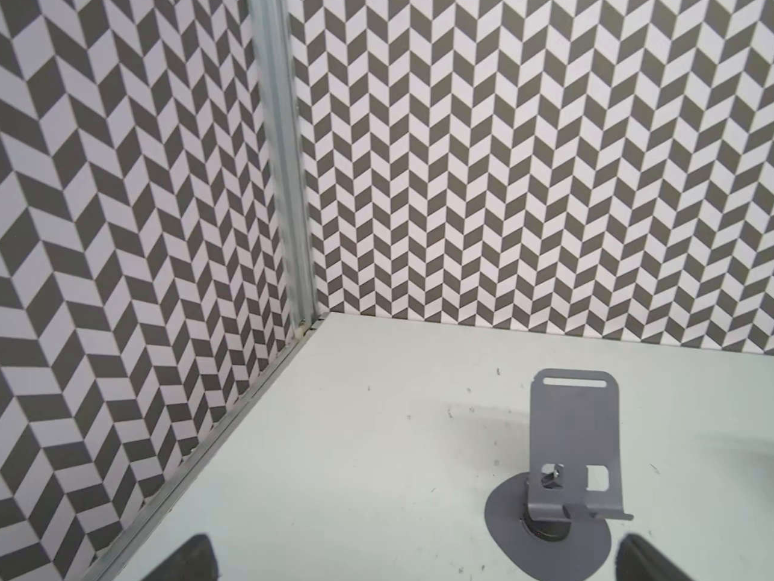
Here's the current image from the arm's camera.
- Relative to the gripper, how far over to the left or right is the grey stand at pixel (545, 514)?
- right by 9.3 cm
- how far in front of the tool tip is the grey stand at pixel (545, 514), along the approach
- about 11.4 cm
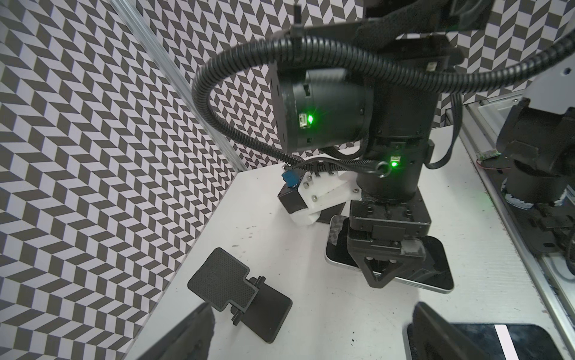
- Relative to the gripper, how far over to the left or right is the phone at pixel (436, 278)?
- right by 14.5 cm
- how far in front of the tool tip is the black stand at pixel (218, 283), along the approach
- about 15.4 cm
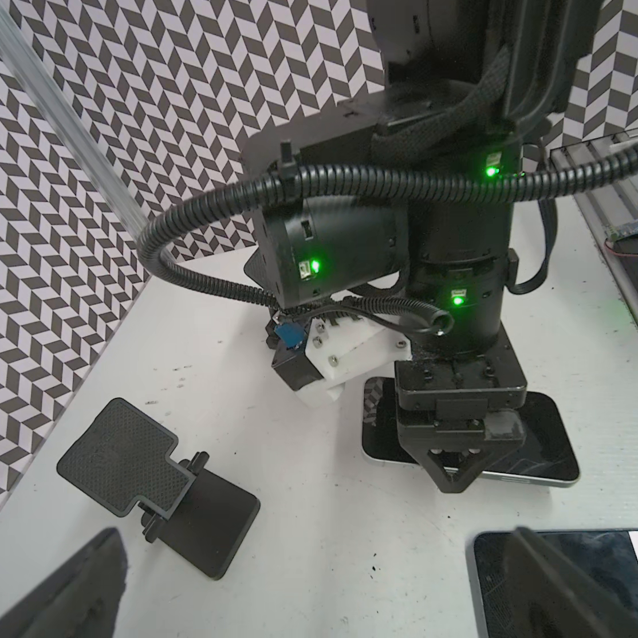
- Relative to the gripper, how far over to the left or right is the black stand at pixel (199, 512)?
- left by 9.4 cm
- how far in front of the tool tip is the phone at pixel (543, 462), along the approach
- about 14.8 cm
